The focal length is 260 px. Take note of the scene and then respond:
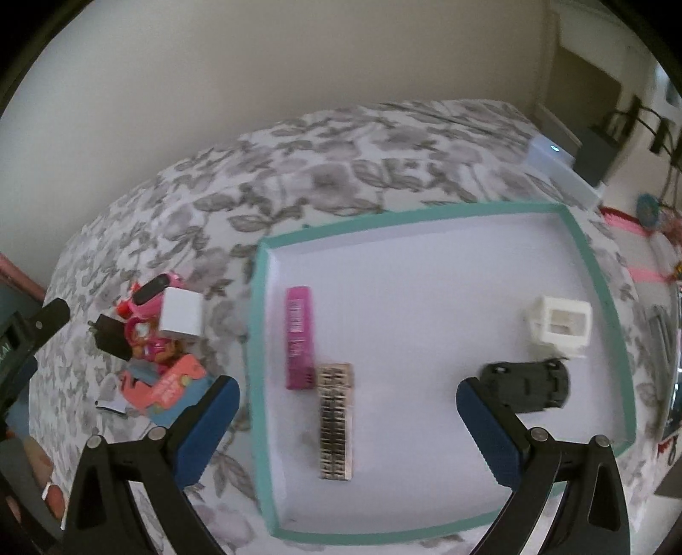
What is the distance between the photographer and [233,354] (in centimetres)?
21.2

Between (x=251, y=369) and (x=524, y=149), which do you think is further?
(x=524, y=149)

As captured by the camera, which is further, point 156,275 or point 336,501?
point 156,275

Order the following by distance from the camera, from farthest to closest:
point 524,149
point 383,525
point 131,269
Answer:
point 131,269 → point 524,149 → point 383,525

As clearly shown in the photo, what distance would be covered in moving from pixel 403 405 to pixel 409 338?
0.05 m

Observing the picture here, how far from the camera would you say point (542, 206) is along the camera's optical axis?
186mm

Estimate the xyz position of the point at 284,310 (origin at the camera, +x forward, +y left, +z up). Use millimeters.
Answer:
(215, 51, -7)

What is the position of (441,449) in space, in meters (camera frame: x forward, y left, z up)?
(0.153, -0.066, -0.103)

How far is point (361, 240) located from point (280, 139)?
249 millimetres

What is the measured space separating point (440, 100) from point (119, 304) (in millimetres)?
572

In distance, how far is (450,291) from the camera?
0.20 metres

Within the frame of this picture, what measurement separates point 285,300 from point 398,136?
0.841 feet

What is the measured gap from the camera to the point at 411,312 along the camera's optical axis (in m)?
0.20

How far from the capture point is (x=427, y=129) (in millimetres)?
291

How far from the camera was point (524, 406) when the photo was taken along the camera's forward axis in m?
0.13

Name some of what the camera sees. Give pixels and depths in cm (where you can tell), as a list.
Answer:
- tray (426, 218): 20.5 cm
- block (111, 339)
- pink marker (300, 337): 19.3 cm

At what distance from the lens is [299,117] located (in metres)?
0.36

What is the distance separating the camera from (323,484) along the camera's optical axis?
156mm
